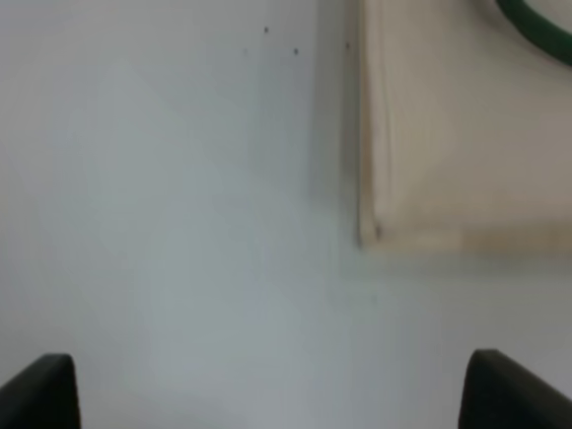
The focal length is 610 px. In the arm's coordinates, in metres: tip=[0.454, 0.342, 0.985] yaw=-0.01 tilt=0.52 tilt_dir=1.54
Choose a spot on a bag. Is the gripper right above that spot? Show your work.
Bag: pixel (459, 132)
Spot straight below the gripper: (251, 345)
Gap right in the picture ≈ 0.115 m
Gap up in the picture ≈ 0.117 m
Picture right, in the arm's axes = (cos(yaw), sin(yaw)) = (cos(-0.01), sin(-0.01)) = (1.000, -0.010)
Picture up, in the arm's axes = (-sin(yaw), cos(yaw)) = (0.010, 1.000)
Move = gap right · picture right + gap up · picture up = 0.115 · (1.000, -0.010) + 0.117 · (0.010, 1.000) = (0.116, 0.116) m
Goal = tip + move = (0.454, 0.342) + (0.116, 0.116) = (0.570, 0.458) m
Distance to move = √(0.116² + 0.116²) = 0.164 m
Lined up (within 0.02 m)? 0.164 ≥ 0.02, so no
